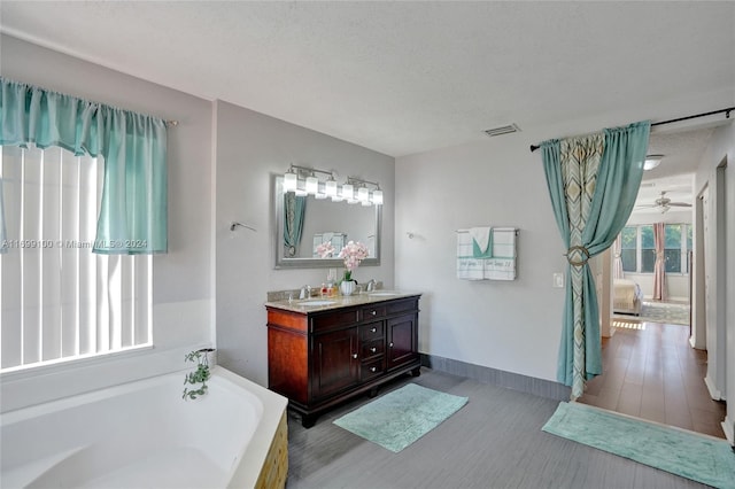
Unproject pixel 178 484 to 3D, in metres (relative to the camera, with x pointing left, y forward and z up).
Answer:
(1.07, 2.05, -1.37)

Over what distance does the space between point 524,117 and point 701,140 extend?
6.01ft

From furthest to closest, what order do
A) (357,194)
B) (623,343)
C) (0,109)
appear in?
1. (623,343)
2. (357,194)
3. (0,109)

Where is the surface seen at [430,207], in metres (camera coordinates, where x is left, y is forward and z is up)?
(-0.74, 4.28, 0.44)

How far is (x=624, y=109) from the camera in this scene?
118 inches

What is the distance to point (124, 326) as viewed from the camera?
2434 mm

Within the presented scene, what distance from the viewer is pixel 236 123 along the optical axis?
2.97 meters

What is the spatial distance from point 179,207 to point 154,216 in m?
0.26

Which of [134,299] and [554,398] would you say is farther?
[554,398]

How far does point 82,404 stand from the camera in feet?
6.91

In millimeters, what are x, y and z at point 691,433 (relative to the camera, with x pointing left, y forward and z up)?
(-2414, 2682, -1405)

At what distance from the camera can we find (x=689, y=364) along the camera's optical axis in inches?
168

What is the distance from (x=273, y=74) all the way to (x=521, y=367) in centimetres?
341

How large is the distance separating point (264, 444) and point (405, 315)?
2.29 metres

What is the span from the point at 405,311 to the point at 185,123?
265 cm

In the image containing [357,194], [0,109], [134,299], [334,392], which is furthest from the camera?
[357,194]

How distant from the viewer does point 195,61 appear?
7.55ft

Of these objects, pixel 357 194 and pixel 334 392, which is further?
pixel 357 194

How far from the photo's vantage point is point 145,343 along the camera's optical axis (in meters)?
2.52

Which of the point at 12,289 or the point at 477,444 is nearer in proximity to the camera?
the point at 12,289

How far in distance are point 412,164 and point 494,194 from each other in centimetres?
112

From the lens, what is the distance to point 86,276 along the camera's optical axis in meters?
2.29

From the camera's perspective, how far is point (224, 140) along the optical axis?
290 centimetres
